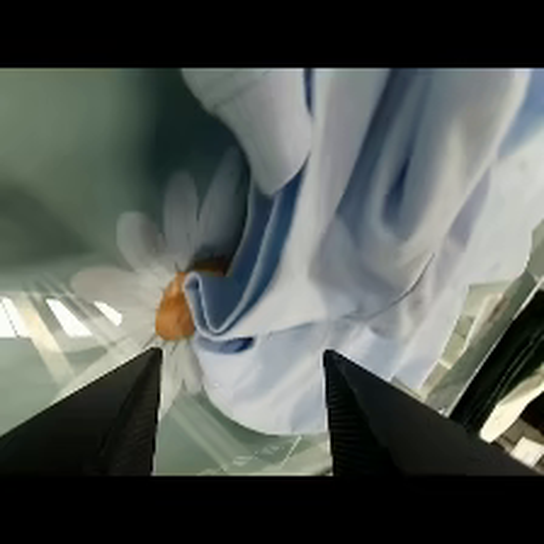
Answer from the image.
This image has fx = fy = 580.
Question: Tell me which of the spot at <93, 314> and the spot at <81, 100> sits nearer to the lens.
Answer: spot at <81, 100>

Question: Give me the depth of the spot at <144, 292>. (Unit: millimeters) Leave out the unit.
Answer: 197

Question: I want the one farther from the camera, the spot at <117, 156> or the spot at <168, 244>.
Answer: spot at <168, 244>

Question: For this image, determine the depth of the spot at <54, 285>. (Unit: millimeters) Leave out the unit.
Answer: 167

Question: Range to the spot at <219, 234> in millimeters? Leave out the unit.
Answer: 211

